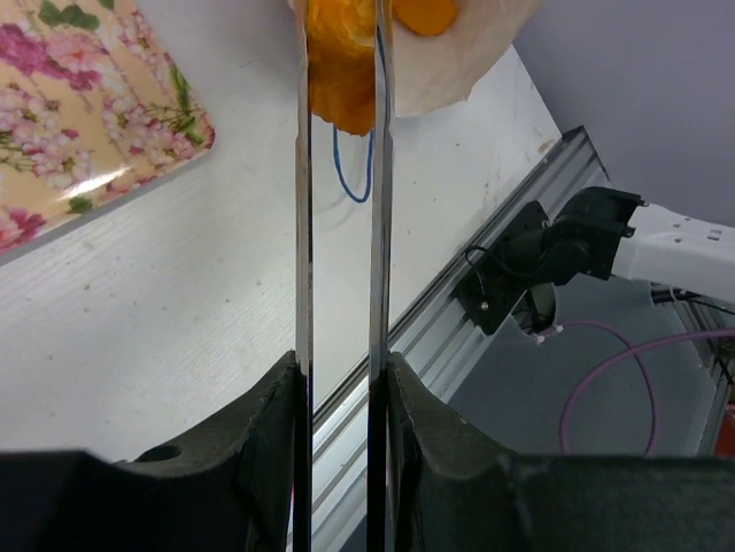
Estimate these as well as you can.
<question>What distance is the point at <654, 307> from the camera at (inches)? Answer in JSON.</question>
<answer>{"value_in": 29.2}</answer>
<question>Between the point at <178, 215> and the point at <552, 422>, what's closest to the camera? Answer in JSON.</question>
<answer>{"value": "point at <178, 215>"}</answer>
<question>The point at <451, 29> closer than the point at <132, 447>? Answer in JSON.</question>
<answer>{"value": false}</answer>
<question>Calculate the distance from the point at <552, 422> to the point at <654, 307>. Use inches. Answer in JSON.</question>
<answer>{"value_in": 13.1}</answer>
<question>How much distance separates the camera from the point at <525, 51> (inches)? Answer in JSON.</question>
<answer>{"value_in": 26.7}</answer>
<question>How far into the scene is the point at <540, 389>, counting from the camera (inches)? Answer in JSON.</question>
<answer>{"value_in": 21.6}</answer>
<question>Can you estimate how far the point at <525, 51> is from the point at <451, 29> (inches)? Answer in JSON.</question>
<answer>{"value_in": 10.8}</answer>
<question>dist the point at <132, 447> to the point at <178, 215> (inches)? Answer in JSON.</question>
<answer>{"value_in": 6.8}</answer>
